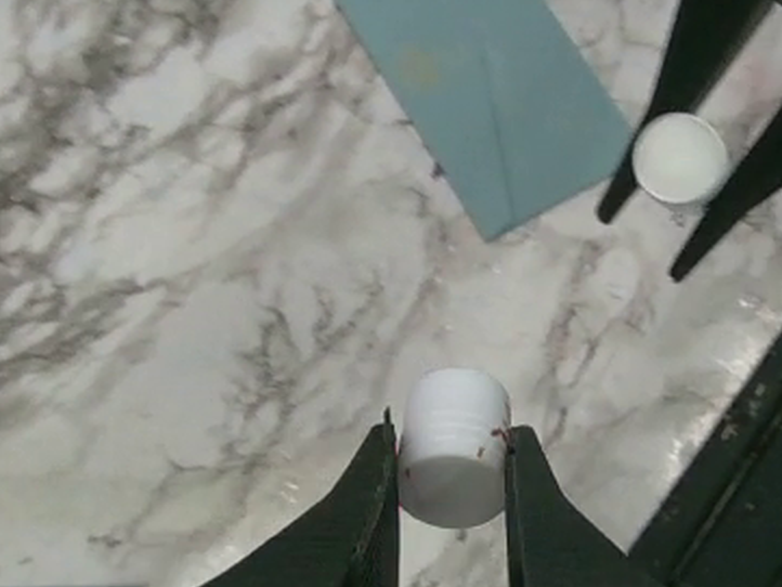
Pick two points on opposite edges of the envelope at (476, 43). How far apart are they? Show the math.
Physical size ≈ 10.8 cm
Opposite edges: (395, 94), (542, 2)
Apparent size = √((542 − 395)² + (94 − 2)²) = 173 px
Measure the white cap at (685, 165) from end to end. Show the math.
Physical size ≈ 1.9 cm
Opposite edges: (646, 126), (714, 194)
Apparent size = √((714 − 646)² + (194 − 126)²) = 96 px
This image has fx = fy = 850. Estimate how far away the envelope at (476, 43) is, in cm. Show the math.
Depth = focal length × physical size ÷ apparent size = 850 × 10.8 ÷ 173 = 53.1 cm
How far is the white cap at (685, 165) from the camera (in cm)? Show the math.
Depth = focal length × physical size ÷ apparent size = 850 × 1.9 ÷ 96 = 16.8 cm
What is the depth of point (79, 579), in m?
0.418
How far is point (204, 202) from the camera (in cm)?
46.6
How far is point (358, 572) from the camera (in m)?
0.087
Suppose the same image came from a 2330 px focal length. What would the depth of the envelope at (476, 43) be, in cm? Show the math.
Depth = focal length × physical size ÷ apparent size = 2330 × 10.8 ÷ 173 = 145.5 cm
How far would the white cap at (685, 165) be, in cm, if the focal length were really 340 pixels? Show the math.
Depth = focal length × physical size ÷ apparent size = 340 × 1.9 ÷ 96 = 6.7 cm
